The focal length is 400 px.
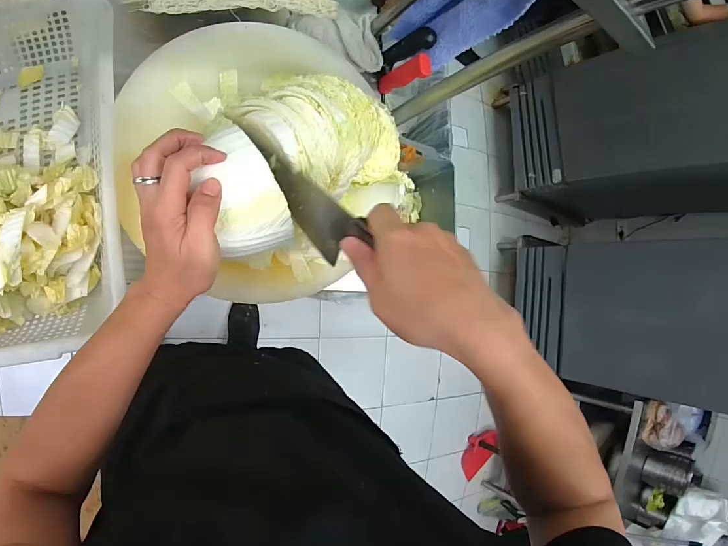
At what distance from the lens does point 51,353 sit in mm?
310

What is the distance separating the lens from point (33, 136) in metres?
0.367

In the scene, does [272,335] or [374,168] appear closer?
[374,168]

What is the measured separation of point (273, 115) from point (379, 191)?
18.4 cm

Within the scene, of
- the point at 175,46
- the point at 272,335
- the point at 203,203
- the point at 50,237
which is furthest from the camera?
the point at 272,335

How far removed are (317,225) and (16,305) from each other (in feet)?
1.190

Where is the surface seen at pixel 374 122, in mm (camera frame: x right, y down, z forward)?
(17, -168, 429)

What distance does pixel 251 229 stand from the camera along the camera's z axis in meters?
0.340

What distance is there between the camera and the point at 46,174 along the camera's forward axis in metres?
0.380

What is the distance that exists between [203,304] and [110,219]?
2.863 feet

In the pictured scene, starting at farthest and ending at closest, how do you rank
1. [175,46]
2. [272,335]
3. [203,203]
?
[272,335]
[175,46]
[203,203]

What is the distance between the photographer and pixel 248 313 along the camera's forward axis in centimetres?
126.3

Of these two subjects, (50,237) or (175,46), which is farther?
(175,46)

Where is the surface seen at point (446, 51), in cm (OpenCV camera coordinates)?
(14.2, -34.0, 54.8)

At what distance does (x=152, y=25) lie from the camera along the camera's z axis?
0.451m

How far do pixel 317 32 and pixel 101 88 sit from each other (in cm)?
34.4

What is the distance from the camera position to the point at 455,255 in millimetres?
280

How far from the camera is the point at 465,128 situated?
175.6cm

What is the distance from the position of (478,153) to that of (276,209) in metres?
1.648

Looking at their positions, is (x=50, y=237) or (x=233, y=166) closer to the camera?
(x=233, y=166)

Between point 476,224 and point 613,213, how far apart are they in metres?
0.936

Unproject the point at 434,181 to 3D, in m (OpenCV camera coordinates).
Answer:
(0.188, -0.237, 1.027)

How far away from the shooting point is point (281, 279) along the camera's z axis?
0.452 meters
